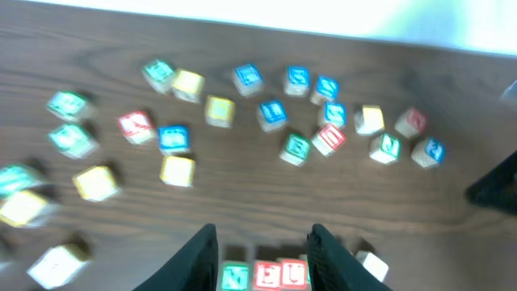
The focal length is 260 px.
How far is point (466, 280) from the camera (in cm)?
37.2
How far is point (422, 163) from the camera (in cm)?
41.6
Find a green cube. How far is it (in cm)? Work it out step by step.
Position in the image: (73, 141)
Edge pixels: (60, 127), (85, 155)
Span in the image = √((85 - 60)² + (155 - 127)²) = 38 px
Actual span ≈ 4.4 cm
Distance from the camera = focal length · actual span / span in the image = 260 · 4.4 / 38 = 30.1 cm
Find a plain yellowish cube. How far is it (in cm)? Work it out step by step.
Position in the image: (220, 111)
Edge pixels: (217, 126), (222, 98)
Span in the image = √((222 - 217)² + (126 - 98)²) = 28 px
Actual span ≈ 4.0 cm
Distance from the camera = focal length · actual span / span in the image = 260 · 4.0 / 28 = 37.1 cm
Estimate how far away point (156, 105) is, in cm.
37.9
